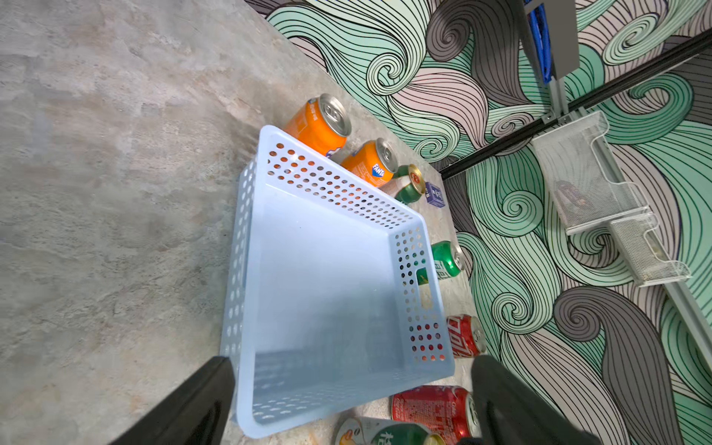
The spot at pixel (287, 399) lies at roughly 23.8 cm from the camera.
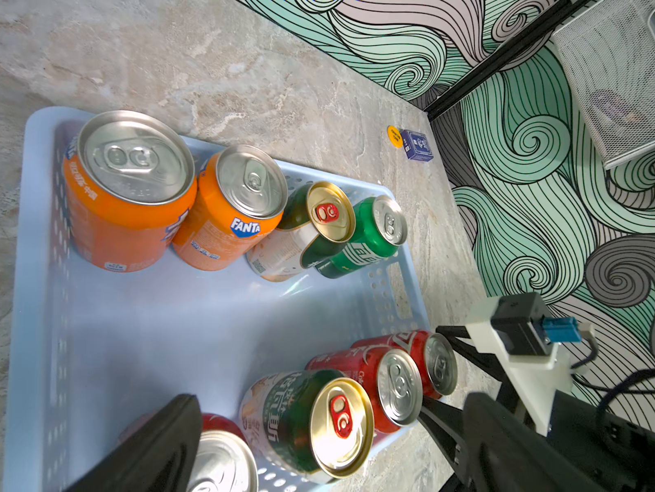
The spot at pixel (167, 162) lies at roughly 16.3 cm from the camera.
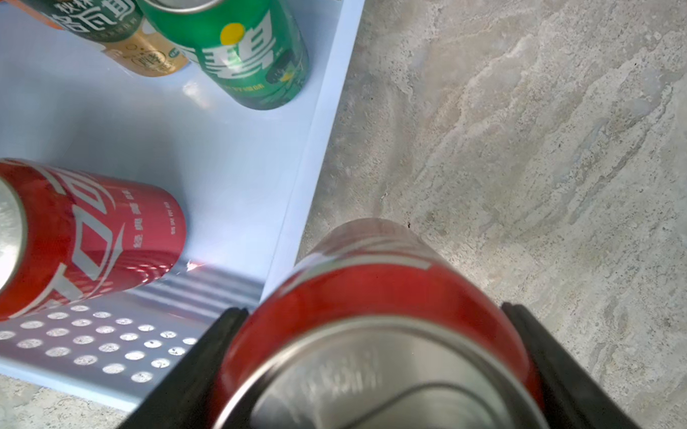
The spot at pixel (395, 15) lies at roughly 26.6 cm from the camera.
